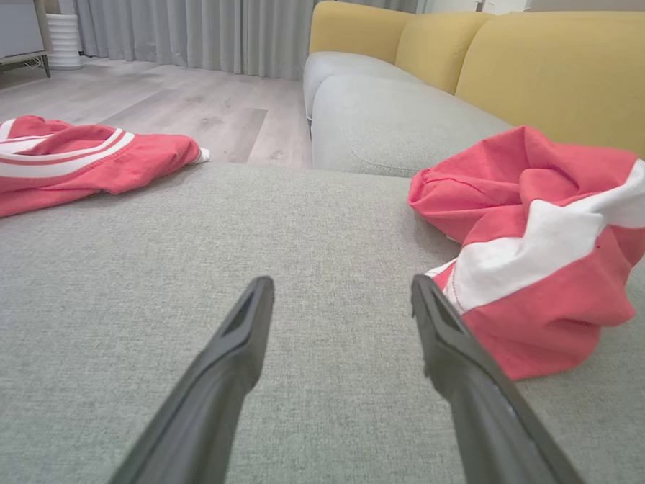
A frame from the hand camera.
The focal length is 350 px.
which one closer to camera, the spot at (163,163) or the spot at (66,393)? The spot at (66,393)
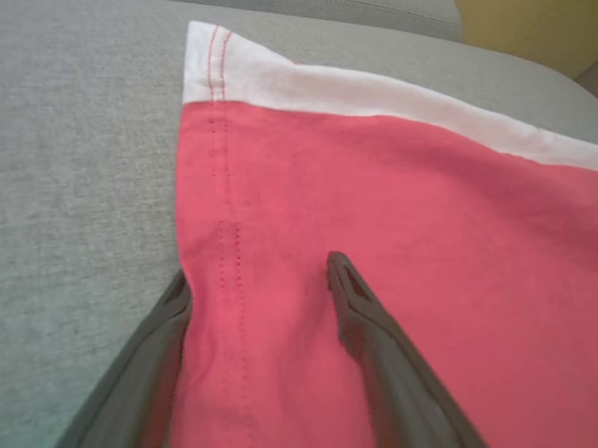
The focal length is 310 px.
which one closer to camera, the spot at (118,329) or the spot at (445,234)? The spot at (118,329)
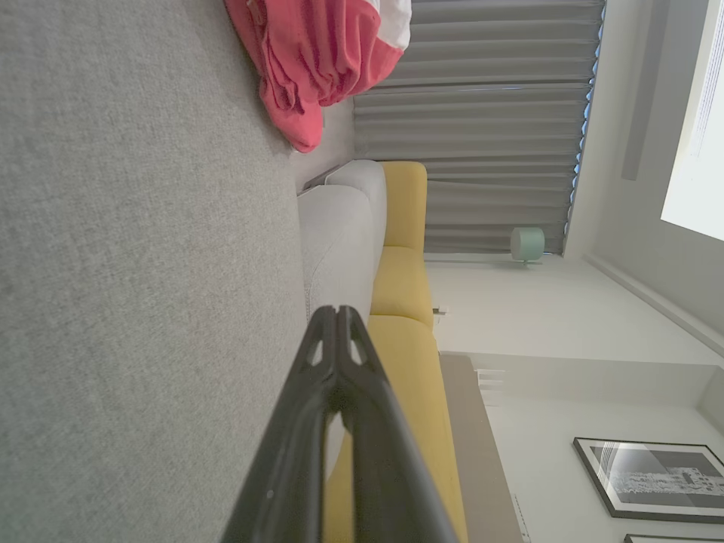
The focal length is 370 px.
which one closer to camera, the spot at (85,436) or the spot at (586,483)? The spot at (85,436)
